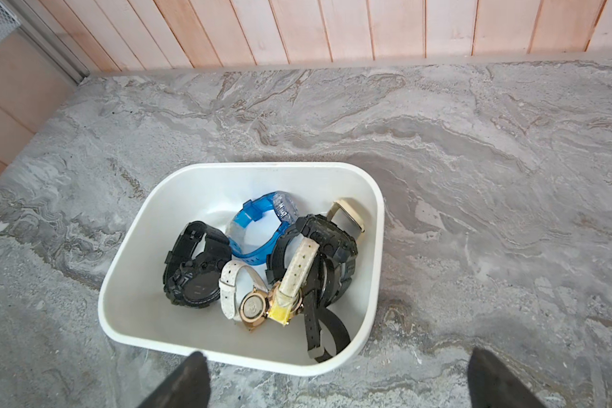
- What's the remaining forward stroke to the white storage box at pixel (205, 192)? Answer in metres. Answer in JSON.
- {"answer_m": 0.260}
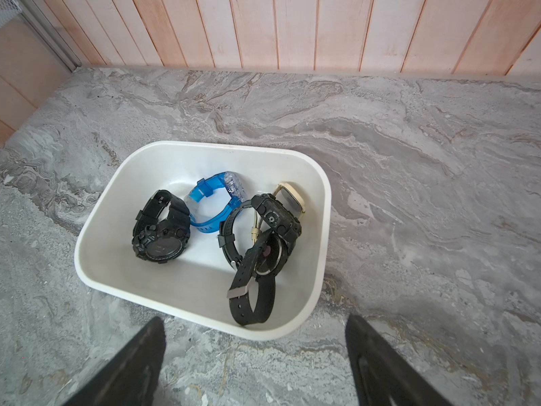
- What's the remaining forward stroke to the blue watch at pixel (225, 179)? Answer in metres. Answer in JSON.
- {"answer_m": 0.190}
